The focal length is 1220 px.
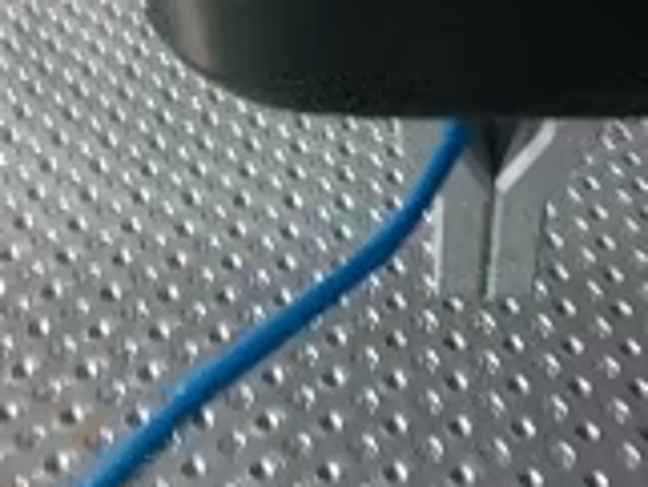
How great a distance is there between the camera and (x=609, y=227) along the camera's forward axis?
46.8 cm

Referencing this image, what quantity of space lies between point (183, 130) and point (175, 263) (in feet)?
0.30

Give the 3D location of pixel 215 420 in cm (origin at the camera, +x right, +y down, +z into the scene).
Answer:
(-3.3, 5.5, 38.2)

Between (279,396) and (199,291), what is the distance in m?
0.06

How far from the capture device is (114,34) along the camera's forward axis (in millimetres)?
595

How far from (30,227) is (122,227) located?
0.03 meters

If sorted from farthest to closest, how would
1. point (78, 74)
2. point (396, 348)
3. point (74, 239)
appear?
point (78, 74) > point (74, 239) > point (396, 348)

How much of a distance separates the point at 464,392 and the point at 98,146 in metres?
0.20

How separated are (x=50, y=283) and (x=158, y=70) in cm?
16.0

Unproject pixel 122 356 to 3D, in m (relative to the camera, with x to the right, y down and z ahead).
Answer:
(-0.066, 0.037, 0.409)

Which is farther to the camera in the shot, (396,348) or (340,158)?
(340,158)

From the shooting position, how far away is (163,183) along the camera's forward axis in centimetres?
49.0

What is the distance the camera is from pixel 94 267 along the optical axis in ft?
1.46

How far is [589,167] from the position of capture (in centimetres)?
50.5

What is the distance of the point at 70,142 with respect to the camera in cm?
51.5

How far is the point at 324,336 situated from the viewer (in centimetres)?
41.4

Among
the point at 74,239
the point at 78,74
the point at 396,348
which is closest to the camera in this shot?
the point at 396,348

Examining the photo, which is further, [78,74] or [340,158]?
[78,74]

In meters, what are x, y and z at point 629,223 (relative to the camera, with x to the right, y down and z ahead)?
(0.119, -0.008, 0.471)

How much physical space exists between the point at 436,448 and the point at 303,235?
0.382 feet

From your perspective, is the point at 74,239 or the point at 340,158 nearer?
the point at 74,239

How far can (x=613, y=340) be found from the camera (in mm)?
415

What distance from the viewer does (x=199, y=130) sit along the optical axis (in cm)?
52.2
